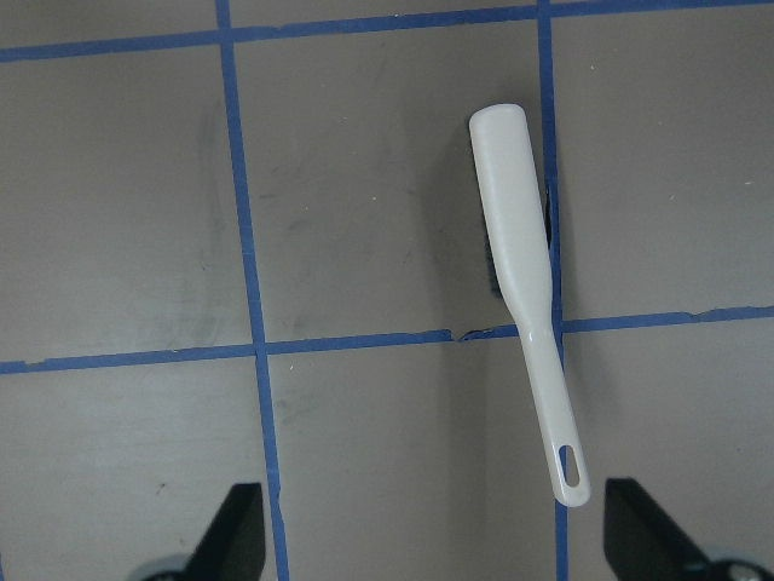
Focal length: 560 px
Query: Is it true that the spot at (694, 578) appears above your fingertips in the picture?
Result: No.
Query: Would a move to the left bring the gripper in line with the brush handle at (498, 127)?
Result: No
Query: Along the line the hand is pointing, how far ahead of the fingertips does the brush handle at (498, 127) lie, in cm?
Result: Along the tool axis, the brush handle at (498, 127) sits beyond the tool tip by 22.9 cm.
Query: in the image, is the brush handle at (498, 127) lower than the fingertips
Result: No.
